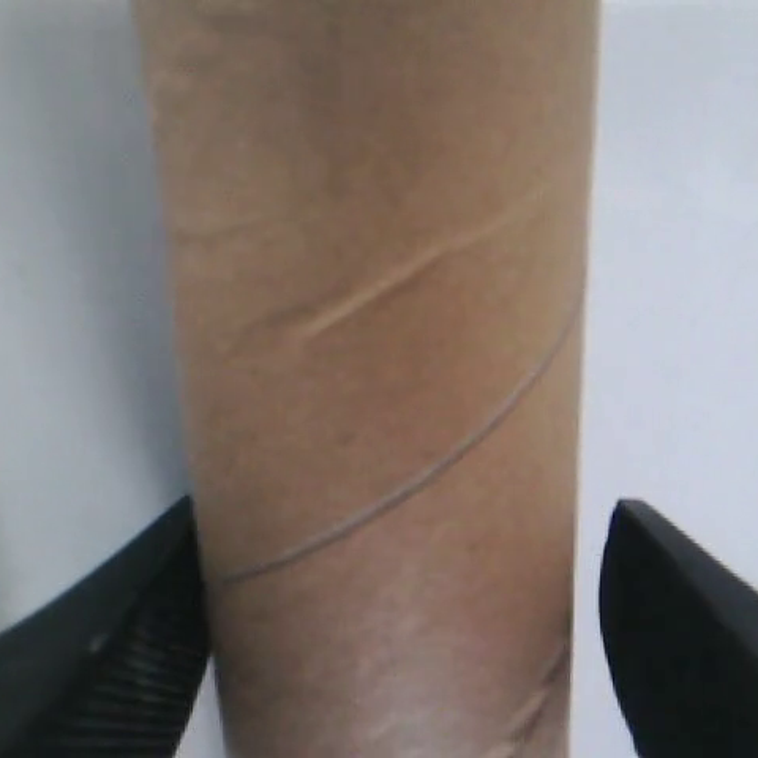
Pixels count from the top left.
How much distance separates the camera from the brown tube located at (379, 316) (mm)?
Close to 82 mm.
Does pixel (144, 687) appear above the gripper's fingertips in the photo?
No.
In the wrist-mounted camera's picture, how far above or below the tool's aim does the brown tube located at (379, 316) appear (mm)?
About 46 mm up.
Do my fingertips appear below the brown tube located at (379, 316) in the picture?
Yes.
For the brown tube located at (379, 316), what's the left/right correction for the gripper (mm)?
It comes to 4 mm to the left.
